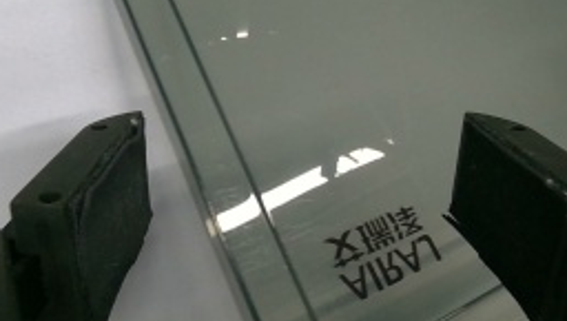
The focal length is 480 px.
Prompt: Seen from the camera, which is farther off, the spot at pixel (468, 218) or the spot at pixel (557, 273)?
Response: The farther one is the spot at pixel (468, 218).

Prompt: Compute the depth of the spot at pixel (36, 246) in camera coordinates.
Response: The spot at pixel (36, 246) sits about 6.2 centimetres away.

Prompt: Which is nearer to the camera, would you say: the spot at pixel (437, 18) or the spot at pixel (348, 260)?
Response: It's the spot at pixel (348, 260).

Prompt: So how far away from us is the spot at pixel (379, 98) in this picture?
Response: I'd say 14.4 centimetres.

